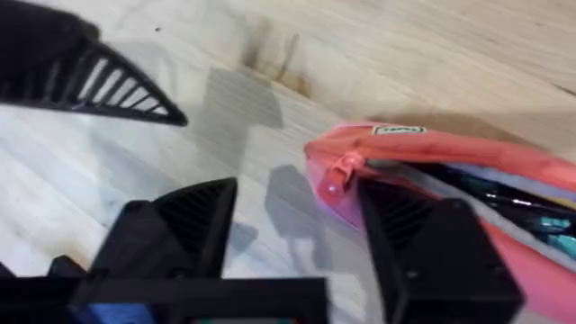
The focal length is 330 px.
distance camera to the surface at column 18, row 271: 41 centimetres
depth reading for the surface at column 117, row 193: 36 centimetres
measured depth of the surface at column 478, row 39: 25 centimetres
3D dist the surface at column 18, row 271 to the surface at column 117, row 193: 19 centimetres
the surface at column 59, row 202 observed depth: 39 centimetres
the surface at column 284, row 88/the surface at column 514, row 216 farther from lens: The surface at column 284, row 88
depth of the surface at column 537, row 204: 21 centimetres
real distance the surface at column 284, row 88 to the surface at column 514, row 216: 20 centimetres
